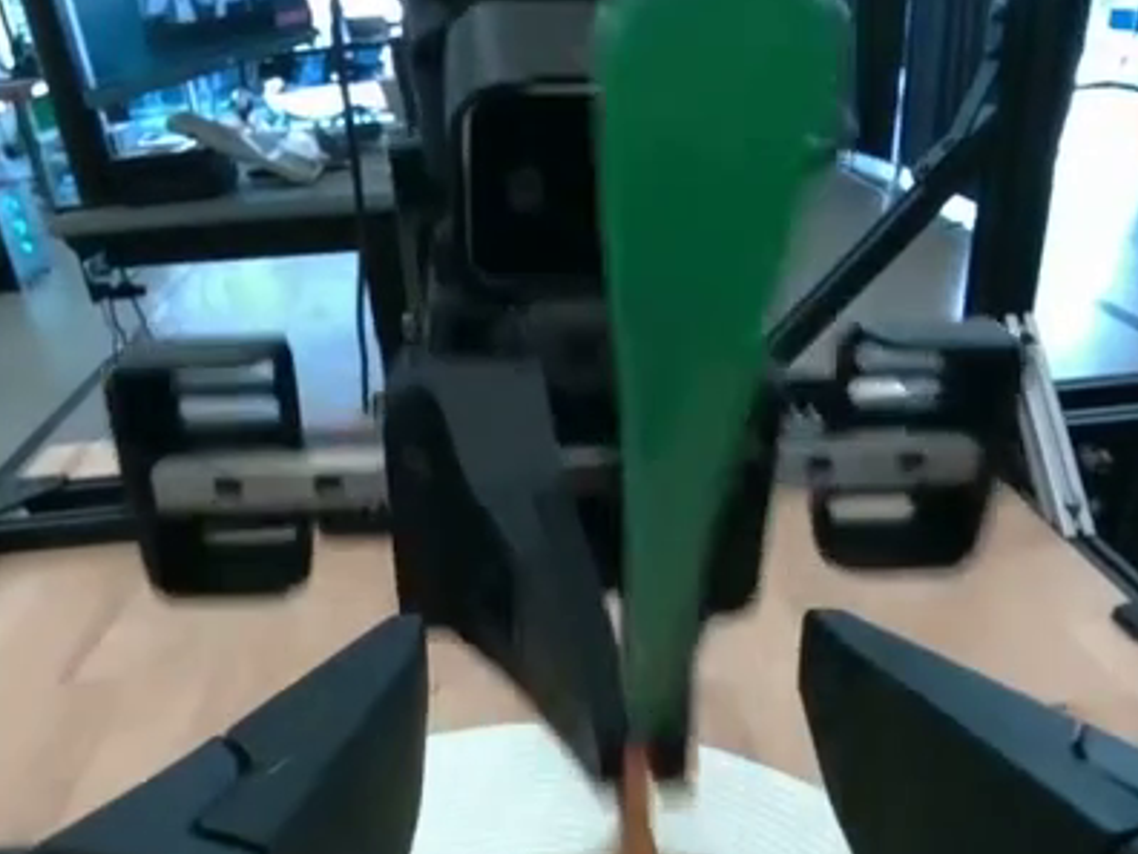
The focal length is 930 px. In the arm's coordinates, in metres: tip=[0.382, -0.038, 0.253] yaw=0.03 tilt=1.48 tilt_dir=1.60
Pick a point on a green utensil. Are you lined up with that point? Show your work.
Green utensil: at (722, 41)
Spot straight below the gripper: (615, 775)
Gap right in the image ≈ 0.008 m
Gap up in the image ≈ -0.024 m, ignoring height (the point only appears above the landing spot because of the viewpoint)
Image right, in the arm's axes = (cos(yaw), sin(yaw)) = (cos(0.03), sin(0.03)) = (1.000, 0.030)
Image up, in the arm's axes = (-sin(yaw), cos(yaw)) = (-0.030, 1.000)
Move = gap right × image right + gap up × image up = 0.008 × (1.000, 0.030) + (-0.024) × (-0.030, 1.000) = (0.009, -0.024) m
New position = tip + move = (0.382, -0.038) + (0.009, -0.024) = (0.391, -0.062) m
Distance to move = √(0.009² + (-0.024)²) = 0.026 m
Lined up (within 0.02 m)? 0.026 ≥ 0.02, so no
